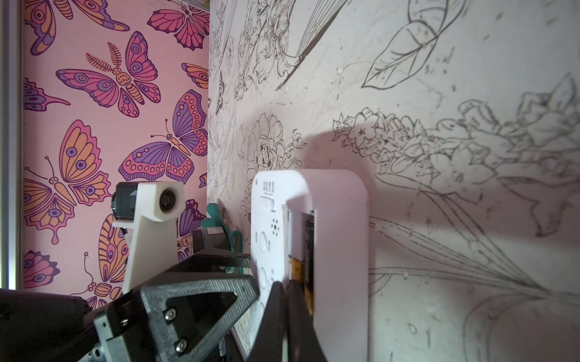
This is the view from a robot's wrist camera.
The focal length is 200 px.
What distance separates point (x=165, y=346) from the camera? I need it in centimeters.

14

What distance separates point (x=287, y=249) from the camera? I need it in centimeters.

11

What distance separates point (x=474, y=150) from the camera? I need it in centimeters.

8

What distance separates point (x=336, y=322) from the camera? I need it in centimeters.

11

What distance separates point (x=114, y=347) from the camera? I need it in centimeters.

13

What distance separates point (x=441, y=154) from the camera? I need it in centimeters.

9

